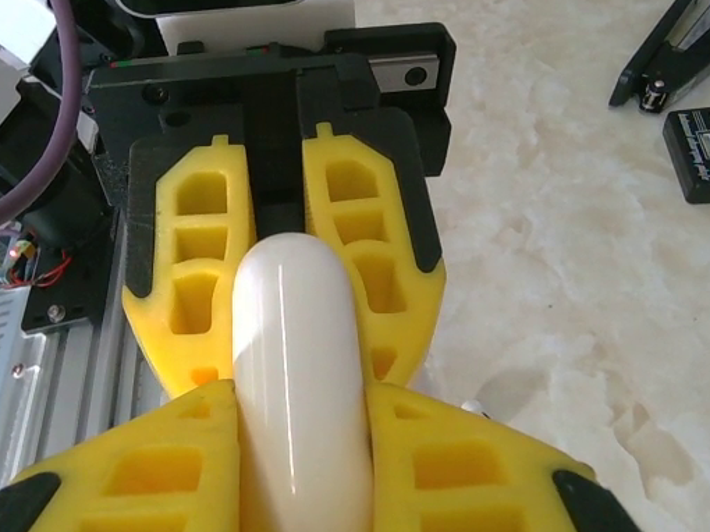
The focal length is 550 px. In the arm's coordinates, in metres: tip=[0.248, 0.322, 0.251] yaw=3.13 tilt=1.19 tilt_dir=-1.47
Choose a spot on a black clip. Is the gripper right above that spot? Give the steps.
Black clip: pixel (664, 70)
Spot straight below the gripper: (292, 414)
Offset right in the image ≈ 0.220 m
Offset up in the image ≈ 0.287 m
Image right, in the arm's axes = (cos(yaw), sin(yaw)) = (cos(3.13), sin(3.13)) = (-1.000, 0.012)
Image up, in the arm's axes = (-sin(yaw), cos(yaw)) = (-0.012, -1.000)
Move = offset right · image right + offset up · image up = 0.220 · (-1.000, 0.012) + 0.287 · (-0.012, -1.000) = (-0.223, -0.284) m
Target = tip + move = (0.248, 0.322) + (-0.223, -0.284) = (0.025, 0.038) m
Length of the move = √((-0.223)² + (-0.284)²) = 0.361 m
Lined up (within 0.02 m)? 0.361 ≥ 0.02, so no
